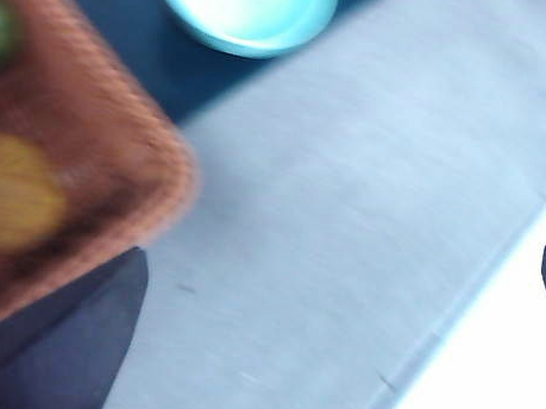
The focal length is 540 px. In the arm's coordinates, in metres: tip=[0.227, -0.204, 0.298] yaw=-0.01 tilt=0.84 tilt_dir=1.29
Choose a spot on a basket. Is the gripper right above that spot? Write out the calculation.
Basket: pixel (67, 95)
Going straight down, the gripper lands at: (229, 343)
Gap right in the image ≈ -0.122 m
Gap up in the image ≈ 0.148 m
Image right, in the arm's axes = (cos(yaw), sin(yaw)) = (cos(-0.01), sin(-0.01)) = (1.000, -0.010)
Image up, in the arm's axes = (-sin(yaw), cos(yaw)) = (0.010, 1.000)
Move = gap right × image right + gap up × image up = -0.122 × (1.000, -0.010) + 0.148 × (0.010, 1.000) = (-0.121, 0.149) m
Goal = tip + move = (0.227, -0.204) + (-0.121, 0.149) = (0.106, -0.055) m
Distance to move = √((-0.121)² + 0.149²) = 0.192 m
Lined up (within 0.02 m)? 0.192 ≥ 0.02, so no
